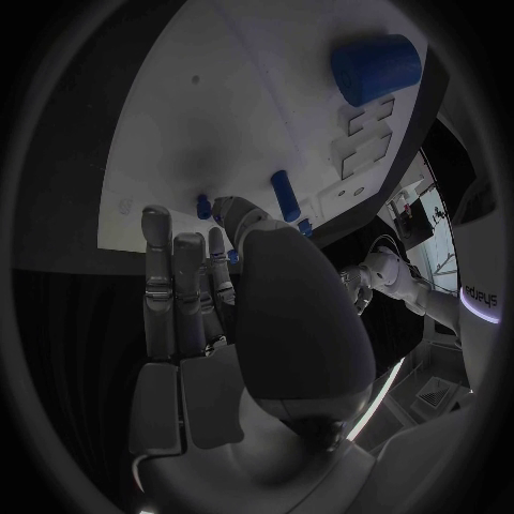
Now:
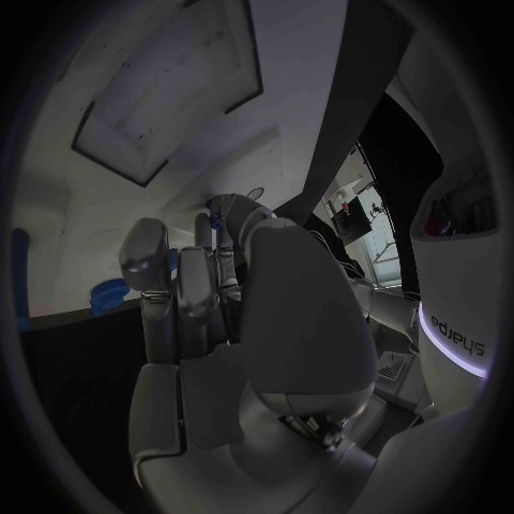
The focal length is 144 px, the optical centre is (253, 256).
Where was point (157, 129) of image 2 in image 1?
[356, 163]
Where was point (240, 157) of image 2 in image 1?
[362, 173]
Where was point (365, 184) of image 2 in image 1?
[427, 185]
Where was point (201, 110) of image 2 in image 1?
[367, 160]
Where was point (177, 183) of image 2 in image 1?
[334, 180]
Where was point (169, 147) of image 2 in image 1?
[354, 169]
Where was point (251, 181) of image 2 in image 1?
[360, 184]
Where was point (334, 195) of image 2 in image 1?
[396, 196]
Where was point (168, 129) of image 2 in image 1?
[358, 163]
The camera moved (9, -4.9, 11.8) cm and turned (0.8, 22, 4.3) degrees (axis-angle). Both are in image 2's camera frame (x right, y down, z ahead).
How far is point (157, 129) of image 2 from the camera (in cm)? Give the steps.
Match in image 1: (356, 163)
Lens distortion: too large to triangulate
Depth ≈ 3.9 cm
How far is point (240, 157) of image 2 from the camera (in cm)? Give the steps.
Match in image 1: (362, 173)
Lens distortion: too large to triangulate
Depth ≈ 9.6 cm
